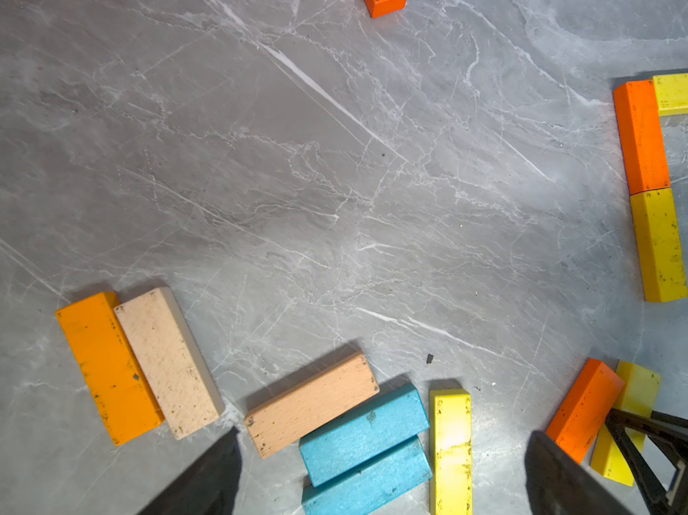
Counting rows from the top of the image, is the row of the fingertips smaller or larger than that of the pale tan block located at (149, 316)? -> Larger
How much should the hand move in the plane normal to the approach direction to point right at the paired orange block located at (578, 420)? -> 0.154 m right and 0.125 m down
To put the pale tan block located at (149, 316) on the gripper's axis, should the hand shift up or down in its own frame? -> Down
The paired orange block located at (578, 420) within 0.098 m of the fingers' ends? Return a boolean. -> False
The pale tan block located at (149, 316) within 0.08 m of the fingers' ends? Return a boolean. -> False
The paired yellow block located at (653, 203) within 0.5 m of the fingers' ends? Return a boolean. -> True
